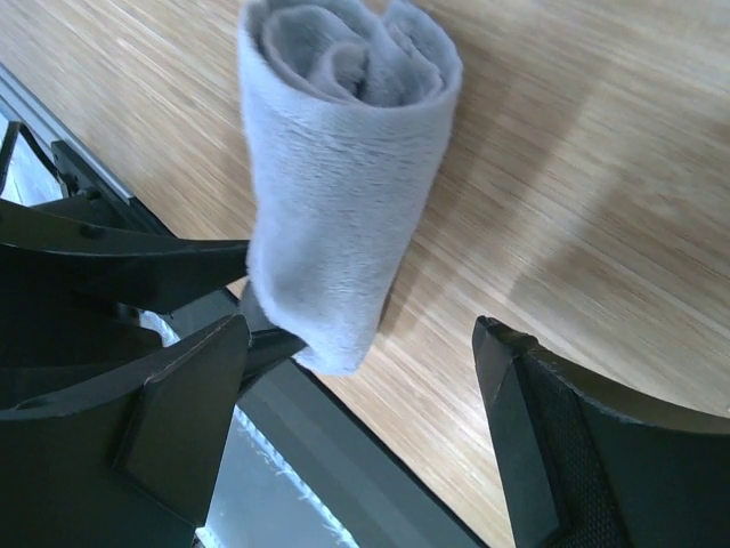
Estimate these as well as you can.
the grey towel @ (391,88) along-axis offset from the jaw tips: 2 inches
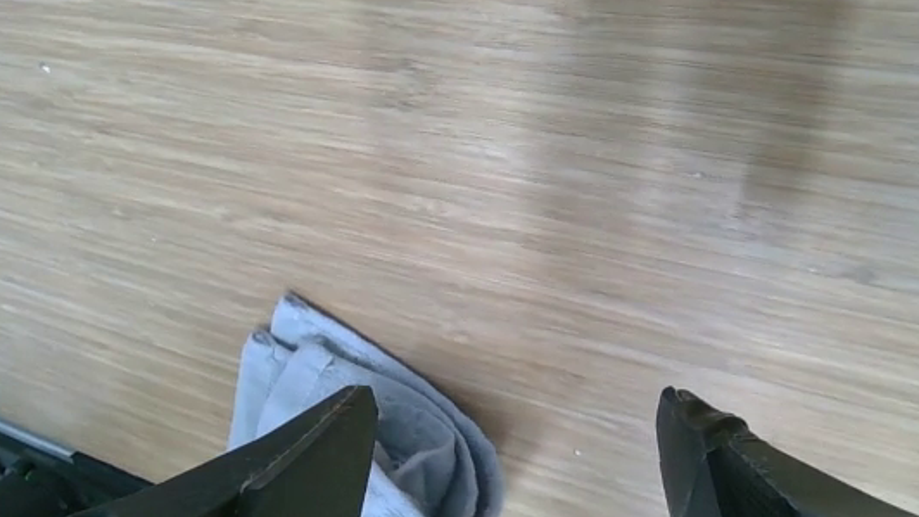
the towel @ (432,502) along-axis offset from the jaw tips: 1 inch
